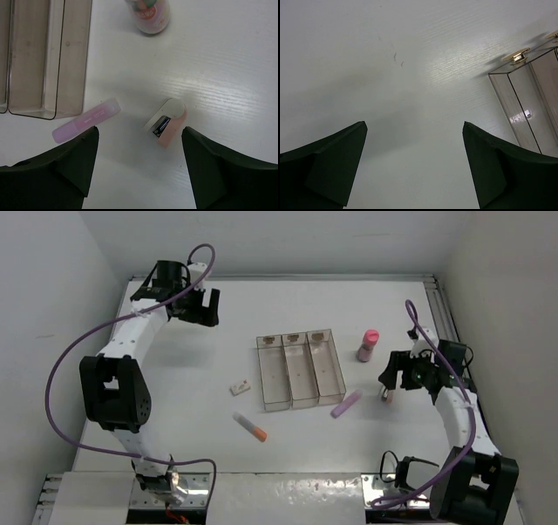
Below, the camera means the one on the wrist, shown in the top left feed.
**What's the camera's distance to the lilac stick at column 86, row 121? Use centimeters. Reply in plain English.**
From the lens, the lilac stick at column 86, row 121 is about 25.8 centimeters away.

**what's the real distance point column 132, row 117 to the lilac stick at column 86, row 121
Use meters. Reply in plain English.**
Taking depth into account, point column 132, row 117 and the lilac stick at column 86, row 121 are 0.068 meters apart.

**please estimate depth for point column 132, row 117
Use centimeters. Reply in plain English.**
Point column 132, row 117 lies at roughly 25.5 centimeters from the camera.

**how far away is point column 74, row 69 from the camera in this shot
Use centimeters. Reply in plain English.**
In this image, the depth of point column 74, row 69 is roughly 25.3 centimeters.

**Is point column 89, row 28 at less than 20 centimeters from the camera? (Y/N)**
N.

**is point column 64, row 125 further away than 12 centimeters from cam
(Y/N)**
Y.

